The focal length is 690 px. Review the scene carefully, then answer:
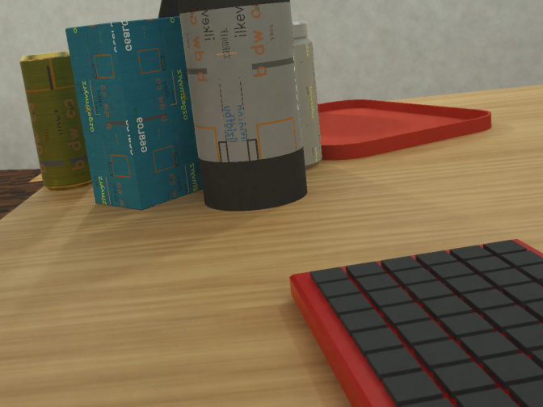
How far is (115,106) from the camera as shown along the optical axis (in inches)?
22.14

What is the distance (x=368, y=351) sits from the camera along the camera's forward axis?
267 millimetres

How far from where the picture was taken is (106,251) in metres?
0.478

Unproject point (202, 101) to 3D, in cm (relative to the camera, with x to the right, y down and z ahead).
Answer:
(-5.4, -7.9, 53.3)

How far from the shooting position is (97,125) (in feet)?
1.918

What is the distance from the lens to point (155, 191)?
1.924ft

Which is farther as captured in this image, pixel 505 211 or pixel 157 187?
pixel 157 187

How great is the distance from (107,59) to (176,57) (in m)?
0.064

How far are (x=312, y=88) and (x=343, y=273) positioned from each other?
33.4cm

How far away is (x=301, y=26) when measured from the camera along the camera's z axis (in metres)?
0.632

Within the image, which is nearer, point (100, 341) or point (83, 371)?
point (83, 371)

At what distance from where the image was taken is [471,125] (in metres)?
0.748

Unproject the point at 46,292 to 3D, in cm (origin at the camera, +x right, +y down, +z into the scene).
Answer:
(-13.5, 5.4, 41.2)

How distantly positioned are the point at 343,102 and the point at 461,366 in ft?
2.615

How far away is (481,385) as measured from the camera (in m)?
0.235

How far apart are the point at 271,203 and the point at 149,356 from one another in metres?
0.243

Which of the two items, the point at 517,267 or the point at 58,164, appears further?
the point at 58,164
